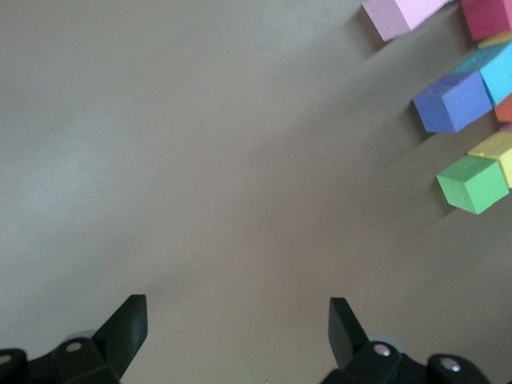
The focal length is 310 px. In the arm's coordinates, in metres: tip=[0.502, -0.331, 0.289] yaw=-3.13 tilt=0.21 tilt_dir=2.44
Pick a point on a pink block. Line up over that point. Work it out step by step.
Pink block: at (395, 18)
Where the gripper would land: (219, 194)
Offset right in the picture ≈ 0.229 m
Offset up in the picture ≈ 0.226 m
Picture right, in the arm's axes = (cos(yaw), sin(yaw)) = (cos(-3.13), sin(-3.13)) = (-1.000, -0.012)
Picture up, in the arm's axes = (-sin(yaw), cos(yaw)) = (0.012, -1.000)
Move = offset right × picture right + offset up × picture up = 0.229 × (-1.000, -0.012) + 0.226 × (0.012, -1.000) = (-0.226, -0.229) m
New position = tip + move = (0.502, -0.331) + (-0.226, -0.229) = (0.276, -0.560) m
Distance to move = √((-0.226)² + (-0.229)²) = 0.322 m
Lined up to begin with (within 0.02 m)? 0.322 ≥ 0.02, so no
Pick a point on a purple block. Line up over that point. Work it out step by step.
Purple block: at (458, 100)
Where the gripper would land: (219, 194)
Offset right in the picture ≈ 0.322 m
Offset up in the picture ≈ 0.126 m
Picture right, in the arm's axes = (cos(yaw), sin(yaw)) = (cos(-3.13), sin(-3.13)) = (-1.000, -0.012)
Picture up, in the arm's axes = (-sin(yaw), cos(yaw)) = (0.012, -1.000)
Move = offset right × picture right + offset up × picture up = 0.322 × (-1.000, -0.012) + 0.126 × (0.012, -1.000) = (-0.320, -0.130) m
New position = tip + move = (0.502, -0.331) + (-0.320, -0.130) = (0.182, -0.461) m
Distance to move = √((-0.320)² + (-0.130)²) = 0.345 m
Lined up to begin with (within 0.02 m)? 0.345 ≥ 0.02, so no
